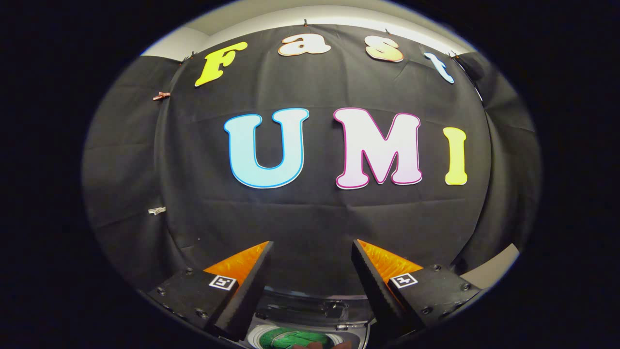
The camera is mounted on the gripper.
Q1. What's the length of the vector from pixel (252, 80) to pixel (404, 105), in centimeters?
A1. 61 centimetres

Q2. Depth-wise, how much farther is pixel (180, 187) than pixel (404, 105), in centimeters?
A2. 8 centimetres

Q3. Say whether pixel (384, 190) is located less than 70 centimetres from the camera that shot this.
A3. Yes

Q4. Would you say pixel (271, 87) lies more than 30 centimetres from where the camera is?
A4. Yes

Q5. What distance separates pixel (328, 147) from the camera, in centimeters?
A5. 52 centimetres

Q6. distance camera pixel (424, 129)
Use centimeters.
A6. 49 centimetres

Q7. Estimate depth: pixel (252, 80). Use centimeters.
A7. 48 centimetres

